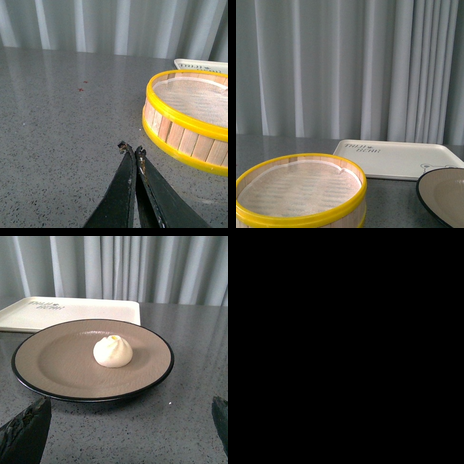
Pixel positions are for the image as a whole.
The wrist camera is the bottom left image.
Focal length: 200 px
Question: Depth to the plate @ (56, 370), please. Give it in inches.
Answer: 11.0 in

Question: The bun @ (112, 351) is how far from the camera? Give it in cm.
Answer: 27.4 cm

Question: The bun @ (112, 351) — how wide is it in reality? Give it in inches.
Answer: 2.1 in

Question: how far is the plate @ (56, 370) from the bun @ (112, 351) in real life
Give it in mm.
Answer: 85 mm

